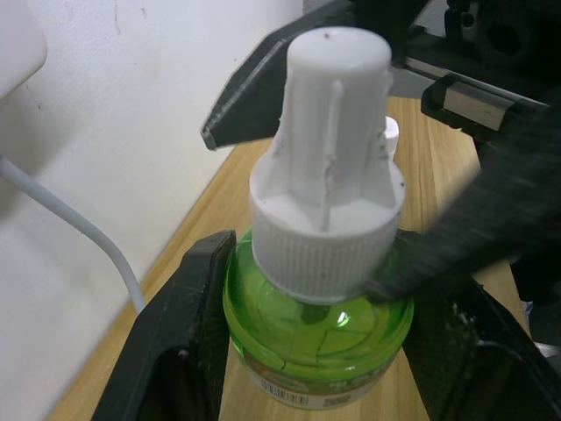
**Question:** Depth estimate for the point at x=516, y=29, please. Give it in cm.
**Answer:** 8.9 centimeters

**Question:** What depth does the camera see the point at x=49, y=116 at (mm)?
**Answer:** 190 millimeters

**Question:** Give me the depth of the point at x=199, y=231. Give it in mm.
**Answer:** 349 millimeters

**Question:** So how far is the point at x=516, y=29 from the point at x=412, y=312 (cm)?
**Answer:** 7.8 centimeters

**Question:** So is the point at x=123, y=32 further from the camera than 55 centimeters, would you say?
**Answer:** nope

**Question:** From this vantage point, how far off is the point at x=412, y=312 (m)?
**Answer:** 0.071 meters

